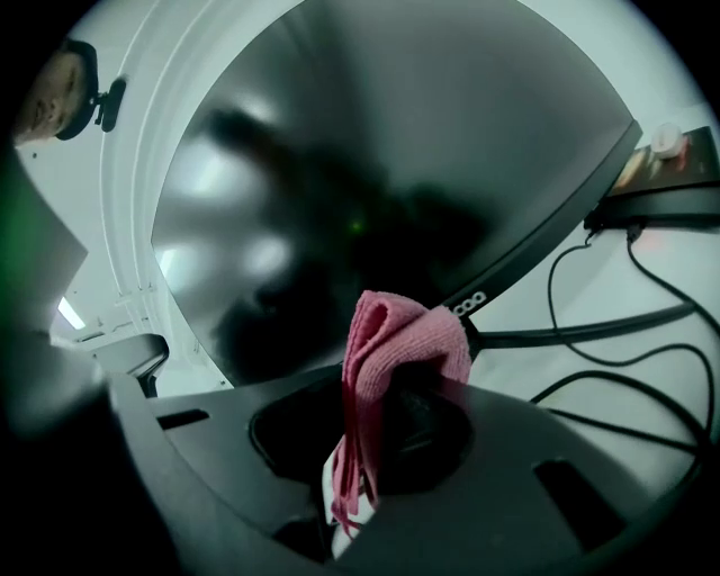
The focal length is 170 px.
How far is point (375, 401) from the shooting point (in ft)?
0.254

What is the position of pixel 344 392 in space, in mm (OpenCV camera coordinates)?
(-10, 57, 82)

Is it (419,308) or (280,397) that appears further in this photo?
(419,308)

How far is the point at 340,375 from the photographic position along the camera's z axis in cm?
8.6

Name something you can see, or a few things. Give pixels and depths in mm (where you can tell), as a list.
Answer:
- screen (371,170)
- pink cloth (396,339): 78 mm

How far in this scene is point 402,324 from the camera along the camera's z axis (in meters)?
0.080

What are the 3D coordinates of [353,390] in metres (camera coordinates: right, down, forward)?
(-0.005, 0.054, 0.079)

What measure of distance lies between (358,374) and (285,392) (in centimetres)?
3.6

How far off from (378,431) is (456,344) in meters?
0.067

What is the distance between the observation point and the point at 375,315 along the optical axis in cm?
8.2

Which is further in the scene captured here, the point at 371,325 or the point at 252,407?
the point at 371,325

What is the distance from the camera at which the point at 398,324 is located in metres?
0.079

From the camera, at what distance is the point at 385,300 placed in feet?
0.266

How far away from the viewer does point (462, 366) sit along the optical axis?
0.077 meters

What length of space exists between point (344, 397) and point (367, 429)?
0.078 ft

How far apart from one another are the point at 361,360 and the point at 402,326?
0.026m

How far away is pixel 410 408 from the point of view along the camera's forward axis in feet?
0.226
